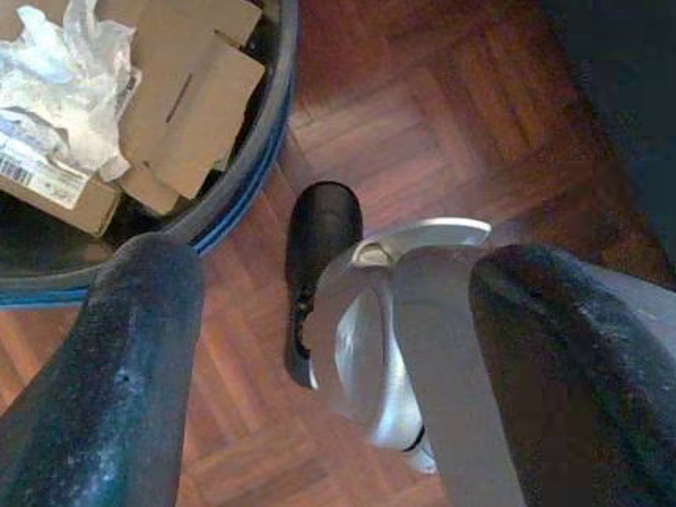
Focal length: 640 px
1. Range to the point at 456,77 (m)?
0.636 metres
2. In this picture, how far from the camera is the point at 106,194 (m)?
0.446 metres
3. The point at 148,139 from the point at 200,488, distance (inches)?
14.9 inches
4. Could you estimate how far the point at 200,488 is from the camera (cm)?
64.3 centimetres
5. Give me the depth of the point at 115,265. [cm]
8.2 centimetres
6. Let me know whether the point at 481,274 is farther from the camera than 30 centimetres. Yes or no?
no
